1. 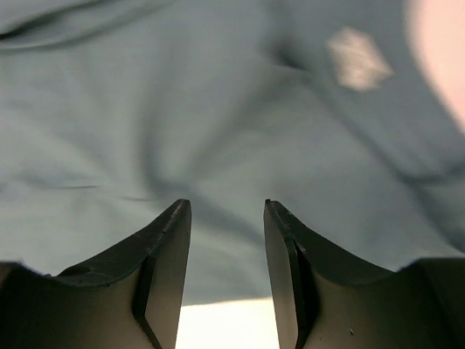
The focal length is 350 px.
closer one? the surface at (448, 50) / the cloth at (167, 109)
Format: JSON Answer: {"answer": "surface at (448, 50)"}
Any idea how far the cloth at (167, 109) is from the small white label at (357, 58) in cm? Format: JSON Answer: {"answer_cm": 11.5}
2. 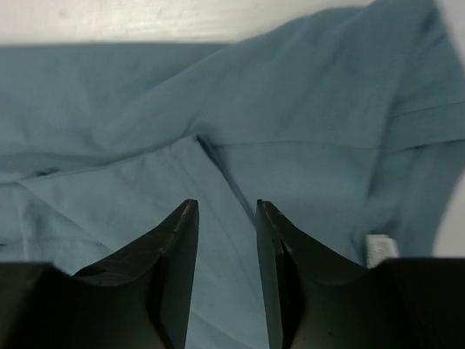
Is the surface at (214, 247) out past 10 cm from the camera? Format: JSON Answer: {"answer": true}
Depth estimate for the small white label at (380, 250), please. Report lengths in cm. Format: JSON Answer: {"answer_cm": 21.4}
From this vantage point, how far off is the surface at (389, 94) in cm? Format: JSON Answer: {"answer_cm": 19.0}
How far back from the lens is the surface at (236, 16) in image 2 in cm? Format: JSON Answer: {"answer_cm": 20.4}
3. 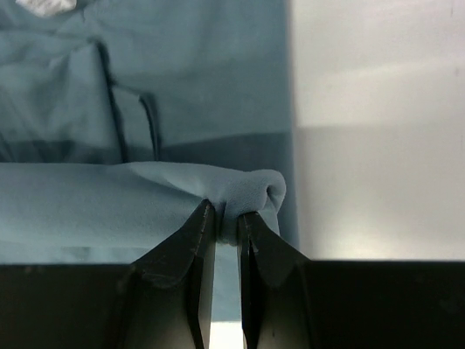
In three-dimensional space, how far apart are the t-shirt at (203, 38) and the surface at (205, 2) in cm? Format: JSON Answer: {"answer_cm": 1.8}
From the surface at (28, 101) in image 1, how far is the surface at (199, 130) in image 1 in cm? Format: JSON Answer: {"answer_cm": 12.8}
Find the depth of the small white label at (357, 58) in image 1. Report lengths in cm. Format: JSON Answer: {"answer_cm": 18.8}
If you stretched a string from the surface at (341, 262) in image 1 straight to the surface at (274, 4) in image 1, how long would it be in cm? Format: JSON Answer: {"answer_cm": 15.7}
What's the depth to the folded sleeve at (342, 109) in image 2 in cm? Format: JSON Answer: {"answer_cm": 20.0}
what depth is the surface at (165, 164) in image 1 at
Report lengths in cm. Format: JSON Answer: {"answer_cm": 22.4}
